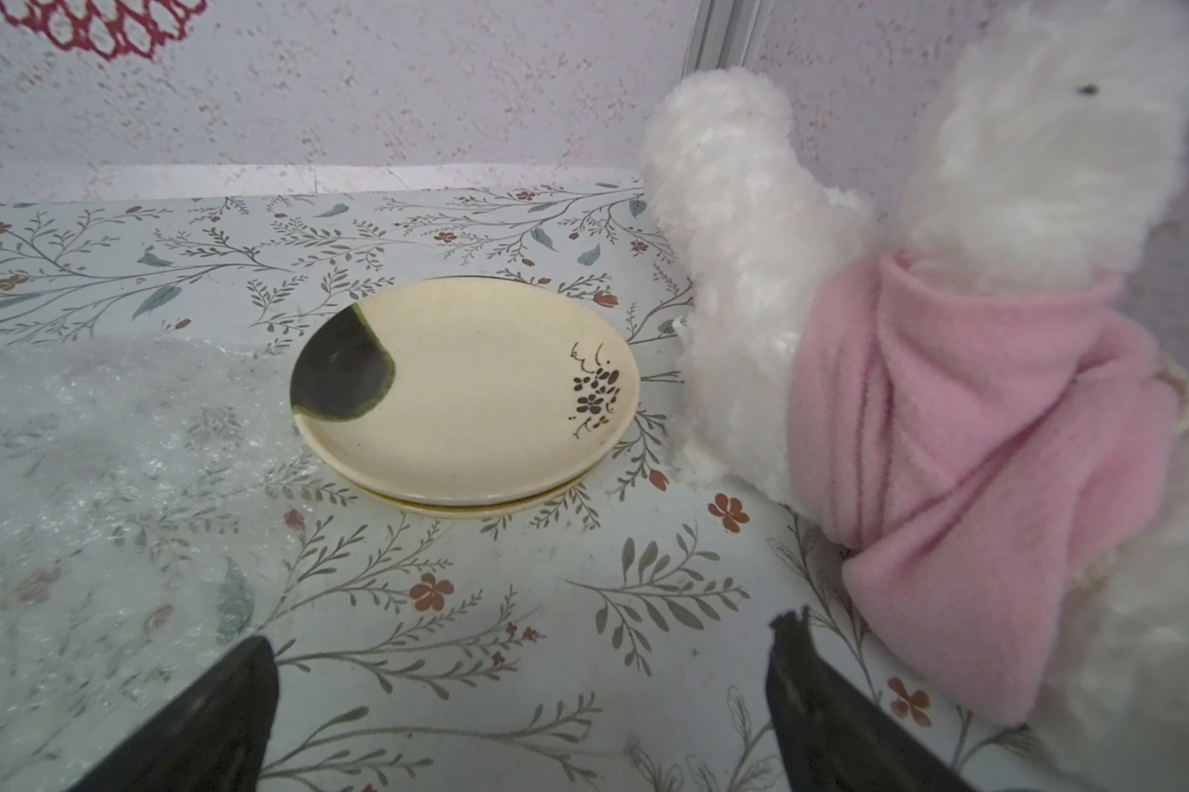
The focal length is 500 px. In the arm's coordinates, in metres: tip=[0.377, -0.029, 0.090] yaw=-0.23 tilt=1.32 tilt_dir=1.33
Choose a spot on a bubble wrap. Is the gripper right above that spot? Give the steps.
Bubble wrap: pixel (10, 488)
Going straight down, the gripper lands at: (516, 787)
Gap right in the image: about -0.210 m
Gap up in the image: about 0.089 m
Image right, in the arm's axes = (cos(yaw), sin(yaw)) = (cos(-0.23), sin(-0.23)) = (0.974, -0.228)
Image up, in the arm's axes = (-sin(yaw), cos(yaw)) = (0.228, 0.974)
Move = gap right * image right + gap up * image up = -0.210 * (0.974, -0.228) + 0.089 * (0.228, 0.974) = (-0.184, 0.135) m
New position = tip + move = (0.377, -0.029) + (-0.184, 0.135) = (0.193, 0.106) m
Length of the move = sqrt((-0.184)^2 + 0.135^2) = 0.228 m
Lined up (within 0.02 m)? 0.228 >= 0.02, so no
